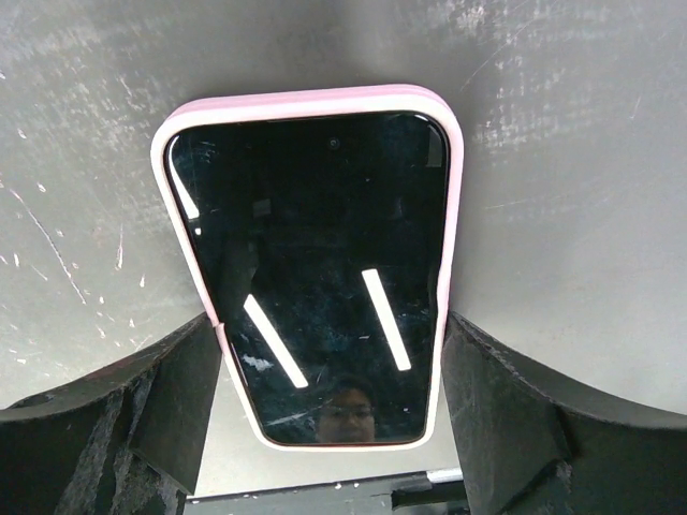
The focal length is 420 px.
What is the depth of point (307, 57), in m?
0.10
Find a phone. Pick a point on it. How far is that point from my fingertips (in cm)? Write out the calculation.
Where the fingertips would meet: pixel (332, 318), depth ≈ 14.9 cm
Phone: pixel (311, 201), depth ≈ 11.1 cm
Ahead = object depth - fingertip depth = 11.1 - 14.9 = -3.8 cm
Right of the fingertips ≈ -0.5 cm
Down from the fingertips ≈ -3.6 cm
Distance = √(ahead² + right² + down²) = √((-3.8)² + (-0.5)² + (-3.6)²) = 5.3 cm
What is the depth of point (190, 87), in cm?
10.2
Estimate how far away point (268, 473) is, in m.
0.23
